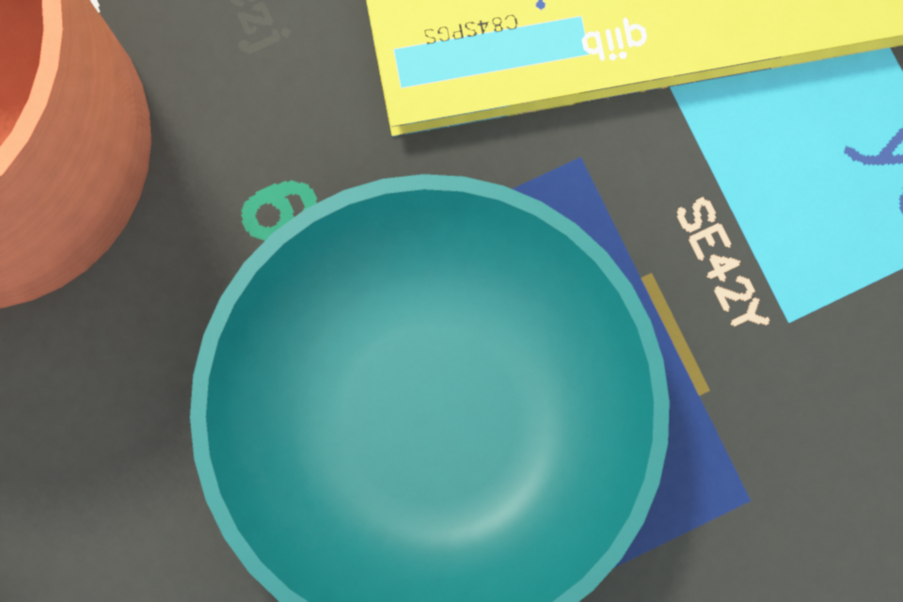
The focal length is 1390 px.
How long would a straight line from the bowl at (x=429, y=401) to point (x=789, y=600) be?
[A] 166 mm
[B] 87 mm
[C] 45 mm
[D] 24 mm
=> B
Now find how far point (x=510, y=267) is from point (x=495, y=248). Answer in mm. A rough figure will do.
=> 5 mm
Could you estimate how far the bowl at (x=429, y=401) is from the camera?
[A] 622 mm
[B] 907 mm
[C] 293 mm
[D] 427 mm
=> C
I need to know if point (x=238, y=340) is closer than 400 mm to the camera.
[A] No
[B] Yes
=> B
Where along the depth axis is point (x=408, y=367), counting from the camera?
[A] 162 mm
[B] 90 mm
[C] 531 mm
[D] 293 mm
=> D
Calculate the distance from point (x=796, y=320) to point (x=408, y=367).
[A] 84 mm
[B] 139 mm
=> A
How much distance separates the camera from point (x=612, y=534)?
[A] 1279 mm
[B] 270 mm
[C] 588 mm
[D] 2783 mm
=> B
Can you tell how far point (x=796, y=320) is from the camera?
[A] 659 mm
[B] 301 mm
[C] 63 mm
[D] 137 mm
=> B
